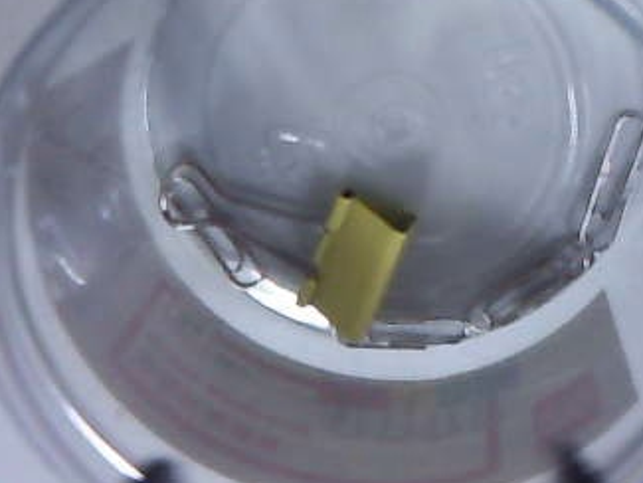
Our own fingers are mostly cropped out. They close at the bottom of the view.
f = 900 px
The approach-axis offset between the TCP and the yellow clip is 7.4 cm.
